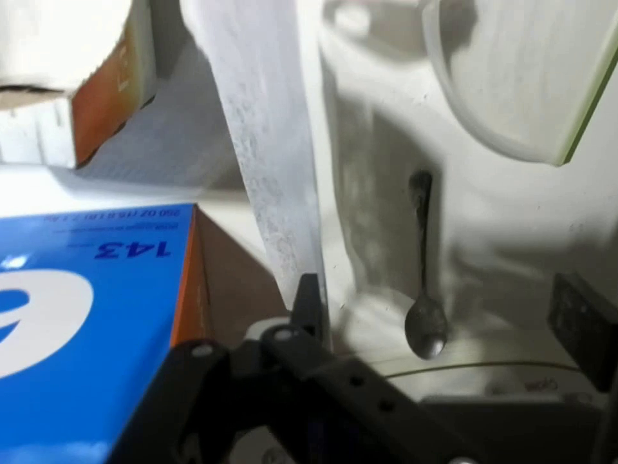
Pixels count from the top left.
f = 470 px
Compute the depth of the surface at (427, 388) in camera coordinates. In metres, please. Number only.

0.451

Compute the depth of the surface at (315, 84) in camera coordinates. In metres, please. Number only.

0.321

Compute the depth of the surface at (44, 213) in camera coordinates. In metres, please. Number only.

0.345

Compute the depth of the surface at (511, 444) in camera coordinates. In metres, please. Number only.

0.082

